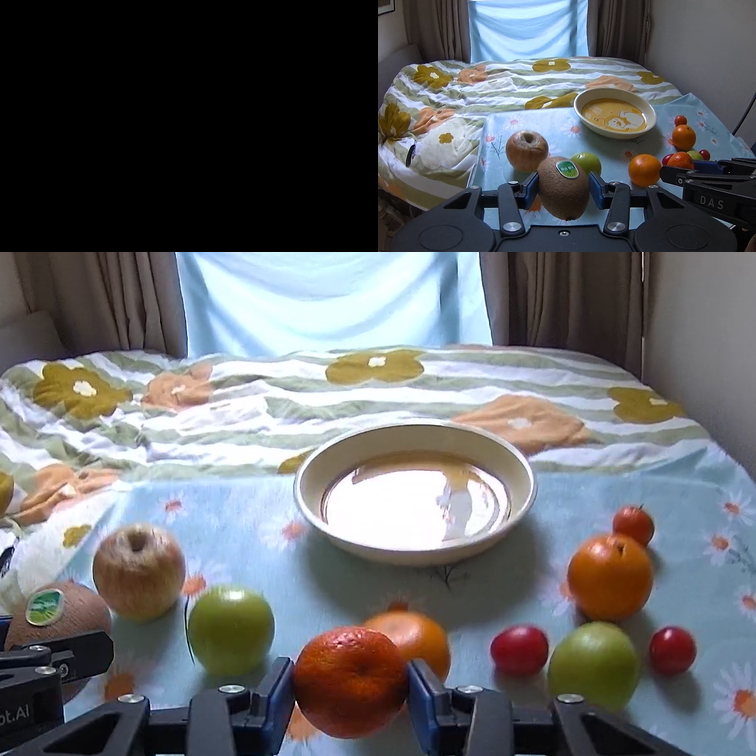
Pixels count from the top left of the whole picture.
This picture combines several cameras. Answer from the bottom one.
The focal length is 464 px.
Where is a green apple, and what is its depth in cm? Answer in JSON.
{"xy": [231, 630], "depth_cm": 26.2}
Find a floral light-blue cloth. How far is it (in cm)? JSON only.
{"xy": [713, 612], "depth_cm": 26.2}
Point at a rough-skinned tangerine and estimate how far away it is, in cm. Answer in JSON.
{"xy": [349, 681], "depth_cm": 12.3}
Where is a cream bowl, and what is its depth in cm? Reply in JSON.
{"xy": [519, 473], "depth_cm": 37.4}
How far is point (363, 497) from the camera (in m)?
0.403
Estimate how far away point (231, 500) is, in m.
0.441
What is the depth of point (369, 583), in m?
0.334
